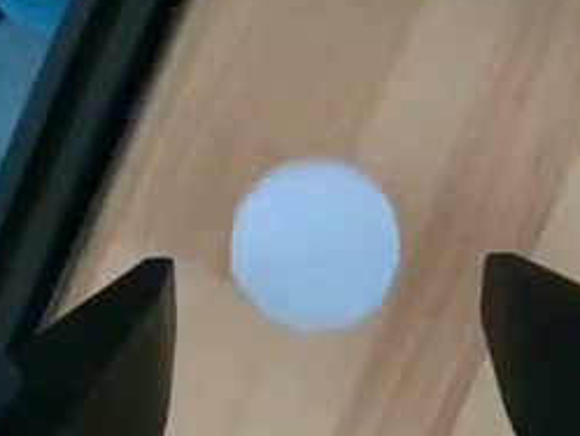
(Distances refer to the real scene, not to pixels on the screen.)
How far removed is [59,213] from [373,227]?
93mm

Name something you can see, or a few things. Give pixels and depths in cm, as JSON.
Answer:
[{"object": "white-topped medicine bottle", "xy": [317, 241], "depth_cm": 11.6}]

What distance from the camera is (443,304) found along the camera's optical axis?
0.176m

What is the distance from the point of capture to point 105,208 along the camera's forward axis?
0.600ft

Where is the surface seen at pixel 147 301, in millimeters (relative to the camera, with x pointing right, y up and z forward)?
(-16, -10, 87)

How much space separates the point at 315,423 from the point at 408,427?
22mm

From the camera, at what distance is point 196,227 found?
180mm

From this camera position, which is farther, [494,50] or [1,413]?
[494,50]

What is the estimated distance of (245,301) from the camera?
18.1 centimetres

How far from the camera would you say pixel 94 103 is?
0.574 ft

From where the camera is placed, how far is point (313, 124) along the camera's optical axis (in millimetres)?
175

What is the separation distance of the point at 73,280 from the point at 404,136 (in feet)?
0.288

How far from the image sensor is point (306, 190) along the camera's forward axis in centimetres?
11.6

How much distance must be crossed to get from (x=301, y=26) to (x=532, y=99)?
0.055m

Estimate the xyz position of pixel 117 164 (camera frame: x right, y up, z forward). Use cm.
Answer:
(-4.2, 1.3, 18.2)

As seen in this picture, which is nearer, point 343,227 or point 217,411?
point 343,227

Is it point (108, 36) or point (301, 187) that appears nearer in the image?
point (301, 187)

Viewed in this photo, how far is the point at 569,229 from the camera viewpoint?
172mm
